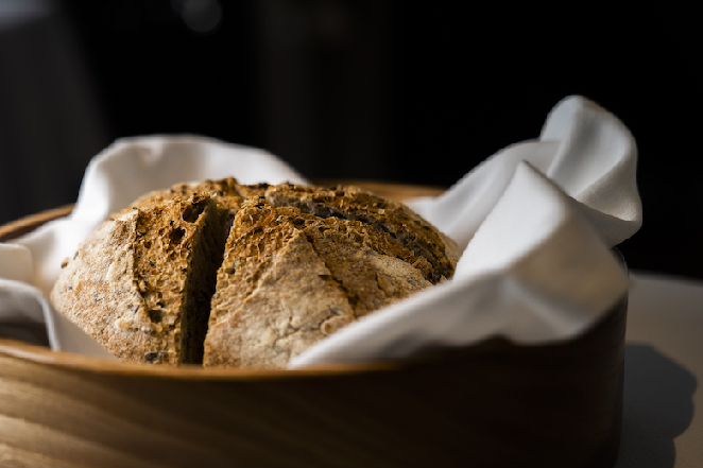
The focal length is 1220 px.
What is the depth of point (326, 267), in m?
0.43
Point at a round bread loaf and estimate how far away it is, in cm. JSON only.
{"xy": [245, 271], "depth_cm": 43.8}
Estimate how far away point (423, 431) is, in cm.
38.0
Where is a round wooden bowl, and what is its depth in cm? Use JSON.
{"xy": [273, 450], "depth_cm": 37.5}
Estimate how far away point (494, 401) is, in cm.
38.8
